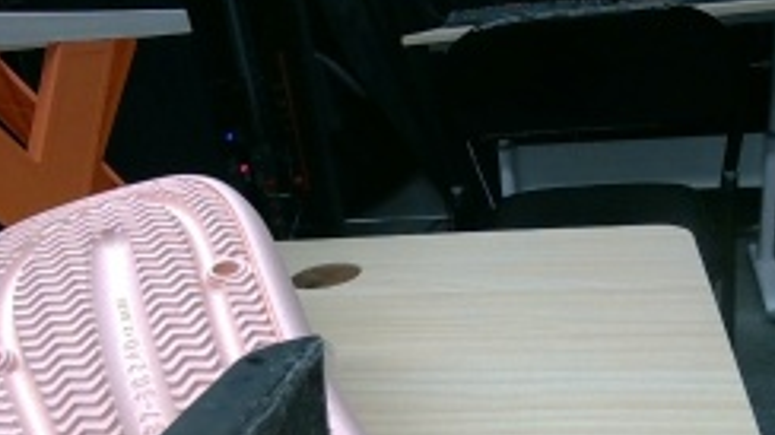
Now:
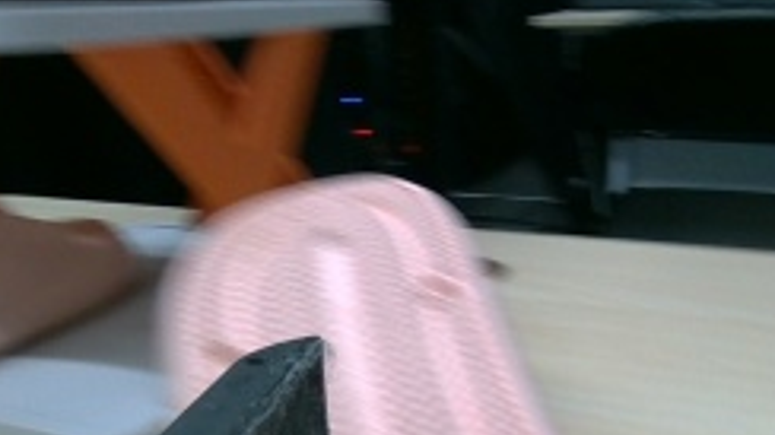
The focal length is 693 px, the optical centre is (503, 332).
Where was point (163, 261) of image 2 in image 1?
out of view
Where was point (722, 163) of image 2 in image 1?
[605, 162]
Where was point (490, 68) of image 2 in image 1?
[370, 92]
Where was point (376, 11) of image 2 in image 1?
[190, 23]
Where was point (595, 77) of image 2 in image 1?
[458, 85]
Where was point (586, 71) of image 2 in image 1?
[448, 80]
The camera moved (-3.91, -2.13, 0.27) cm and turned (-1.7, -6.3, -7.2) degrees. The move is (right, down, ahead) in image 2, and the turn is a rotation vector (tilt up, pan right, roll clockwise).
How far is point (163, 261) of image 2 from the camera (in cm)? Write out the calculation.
In image 1: out of view, so can't triangulate
Depth by eye ≈ 47.4 cm
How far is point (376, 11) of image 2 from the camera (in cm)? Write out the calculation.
In image 1: (190, 23)
Lens distortion: small
With the camera's turn undone = (190, 23) rotated by (1.7, 6.3, 7.2) degrees = (314, -21)
Disparity in x = 314 - 376 = -62 px
Pixels from centre = 314 - 503 = -189 px
Depth = (focal length × move right - pixels from centre × move ahead) / disparity = (693 × (-3.91) - (-189) × 0.27) / (-62) = (-2709.63 - (-51.03)) / (-62) = -2658.6 / (-62) = 42.9 cm
